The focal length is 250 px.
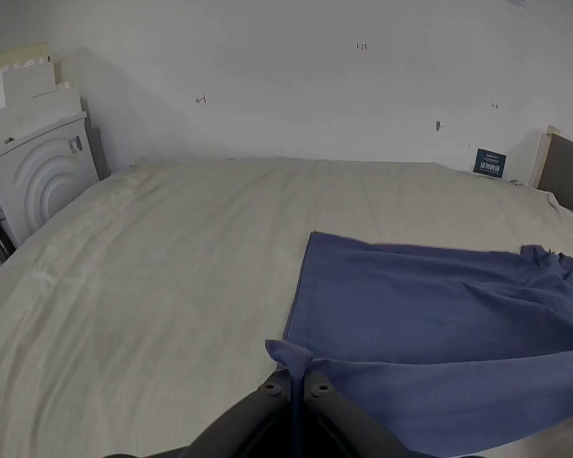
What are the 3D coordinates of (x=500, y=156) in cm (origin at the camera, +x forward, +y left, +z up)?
(87.3, -98.1, 37.9)

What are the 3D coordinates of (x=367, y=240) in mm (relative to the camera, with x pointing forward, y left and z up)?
(442, -146, -19)

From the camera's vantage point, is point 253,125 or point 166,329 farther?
point 253,125

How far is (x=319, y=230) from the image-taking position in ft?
1.566

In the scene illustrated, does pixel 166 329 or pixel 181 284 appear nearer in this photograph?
pixel 166 329

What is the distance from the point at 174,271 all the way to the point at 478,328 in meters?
0.464

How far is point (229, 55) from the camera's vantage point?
0.861m

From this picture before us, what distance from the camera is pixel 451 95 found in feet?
2.647

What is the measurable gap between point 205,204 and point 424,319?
52.8 cm

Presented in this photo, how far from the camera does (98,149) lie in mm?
1101

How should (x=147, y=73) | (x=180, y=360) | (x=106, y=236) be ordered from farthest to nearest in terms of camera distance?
(x=147, y=73) > (x=106, y=236) > (x=180, y=360)

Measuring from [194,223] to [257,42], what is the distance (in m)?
0.788

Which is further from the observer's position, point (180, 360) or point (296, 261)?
point (296, 261)

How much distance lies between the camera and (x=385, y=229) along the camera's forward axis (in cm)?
48.0

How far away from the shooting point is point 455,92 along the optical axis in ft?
2.615

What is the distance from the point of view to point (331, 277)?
34.9 centimetres

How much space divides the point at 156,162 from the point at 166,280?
2.738 ft

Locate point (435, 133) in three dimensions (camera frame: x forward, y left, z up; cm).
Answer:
(90.1, -61.5, 42.2)

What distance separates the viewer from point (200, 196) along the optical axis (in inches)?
25.73

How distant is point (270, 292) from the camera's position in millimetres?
341

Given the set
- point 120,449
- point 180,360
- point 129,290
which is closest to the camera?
point 120,449

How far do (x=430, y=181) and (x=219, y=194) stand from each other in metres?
0.662

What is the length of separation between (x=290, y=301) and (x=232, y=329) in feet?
0.278
